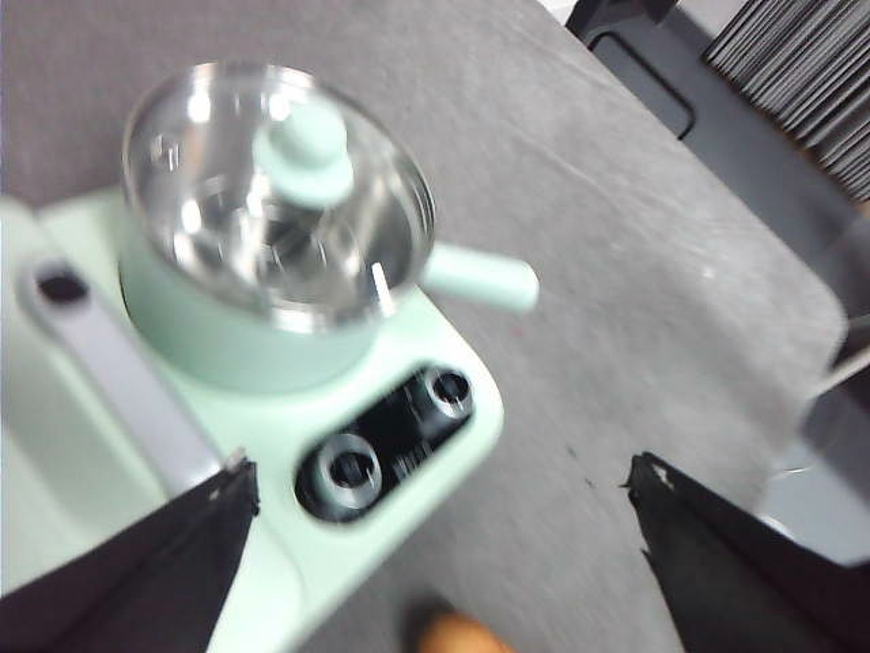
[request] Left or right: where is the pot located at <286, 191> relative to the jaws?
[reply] left
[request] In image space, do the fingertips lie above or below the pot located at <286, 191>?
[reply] below
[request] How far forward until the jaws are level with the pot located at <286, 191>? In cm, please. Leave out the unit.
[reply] 19.0
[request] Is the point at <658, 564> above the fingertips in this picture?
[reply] no
